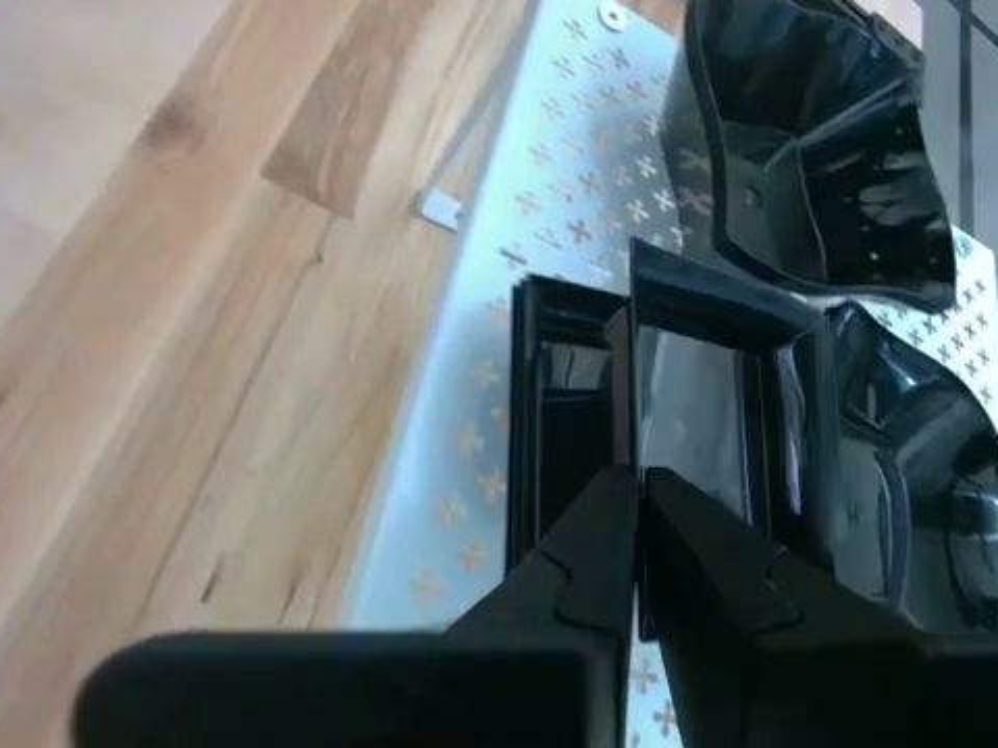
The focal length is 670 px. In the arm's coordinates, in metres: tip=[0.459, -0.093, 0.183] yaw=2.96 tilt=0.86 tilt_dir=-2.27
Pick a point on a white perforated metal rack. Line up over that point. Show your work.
White perforated metal rack: pixel (576, 194)
Spot straight below the gripper: (514, 528)
Offset right in the image ≈ 0.013 m
Offset up in the image ≈ 0.090 m
Image right, in the arm's axes = (cos(yaw), sin(yaw)) = (cos(2.96), sin(2.96)) = (-0.984, 0.181)
Image up, in the arm's axes = (-sin(yaw), cos(yaw)) = (-0.181, -0.984)
Move = offset right * image right + offset up * image up = 0.013 * (-0.984, 0.181) + 0.090 * (-0.181, -0.984) = (-0.029, -0.086) m
New position = tip + move = (0.459, -0.093) + (-0.029, -0.086) = (0.430, -0.179) m
Distance to move = sqrt((-0.029)^2 + (-0.086)^2) = 0.091 m
Lined up before moving (within 0.02 m)? 0.091 >= 0.02, so no
